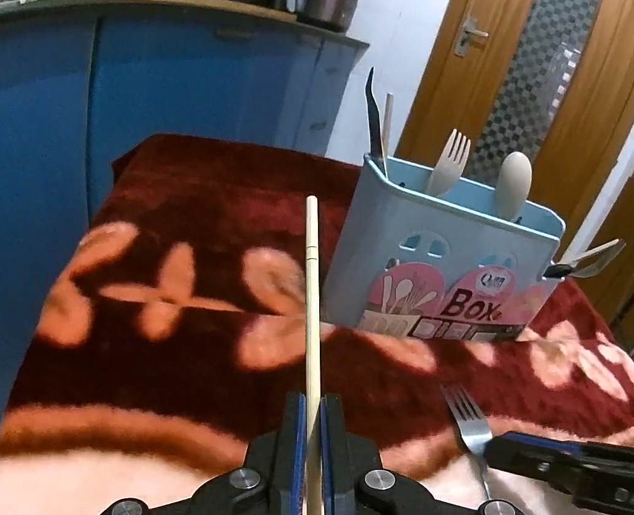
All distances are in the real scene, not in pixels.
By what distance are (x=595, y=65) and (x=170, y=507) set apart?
173.5 centimetres

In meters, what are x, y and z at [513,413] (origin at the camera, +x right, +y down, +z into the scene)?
(0.138, 0.105, 0.225)

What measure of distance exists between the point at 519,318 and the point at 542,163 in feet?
4.523

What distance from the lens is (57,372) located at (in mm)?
167

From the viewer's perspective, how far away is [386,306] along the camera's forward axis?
255 mm

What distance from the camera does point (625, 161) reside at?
1.163 meters

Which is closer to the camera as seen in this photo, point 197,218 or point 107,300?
point 107,300

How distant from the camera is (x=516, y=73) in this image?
4.111ft

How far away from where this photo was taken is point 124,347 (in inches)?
7.62

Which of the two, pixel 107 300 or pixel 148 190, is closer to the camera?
pixel 107 300

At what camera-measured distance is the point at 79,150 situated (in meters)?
0.527

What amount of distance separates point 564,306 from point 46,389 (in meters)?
0.501

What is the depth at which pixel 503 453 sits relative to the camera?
6.71 inches

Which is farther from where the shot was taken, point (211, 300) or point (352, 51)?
point (352, 51)

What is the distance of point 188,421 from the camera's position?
0.169 m

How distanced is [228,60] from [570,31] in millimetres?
1309

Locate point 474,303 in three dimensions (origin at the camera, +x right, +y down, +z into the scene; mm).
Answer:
(116, 31, 263)

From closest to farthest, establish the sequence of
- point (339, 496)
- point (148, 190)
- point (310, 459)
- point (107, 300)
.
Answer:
point (339, 496), point (310, 459), point (107, 300), point (148, 190)

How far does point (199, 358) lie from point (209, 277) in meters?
0.085

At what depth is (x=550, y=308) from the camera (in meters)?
0.383

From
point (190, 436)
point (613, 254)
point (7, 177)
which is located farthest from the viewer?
point (7, 177)

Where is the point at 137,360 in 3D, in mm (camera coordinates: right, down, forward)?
(-100, 55, 190)

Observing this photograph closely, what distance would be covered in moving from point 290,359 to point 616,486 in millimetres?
189
